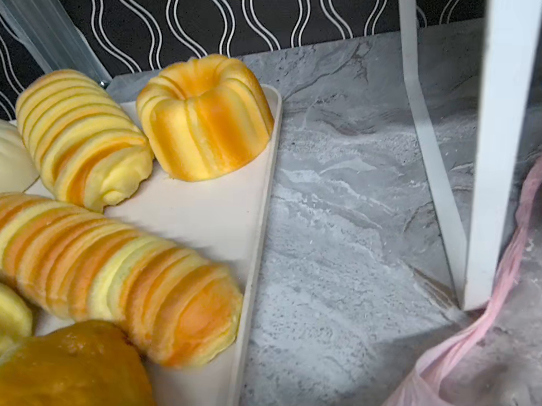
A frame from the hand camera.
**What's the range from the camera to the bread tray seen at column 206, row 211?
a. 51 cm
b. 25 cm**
b.

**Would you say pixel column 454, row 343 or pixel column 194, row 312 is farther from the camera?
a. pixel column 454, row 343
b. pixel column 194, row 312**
b.

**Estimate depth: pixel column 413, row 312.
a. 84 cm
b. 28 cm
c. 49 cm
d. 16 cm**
d.

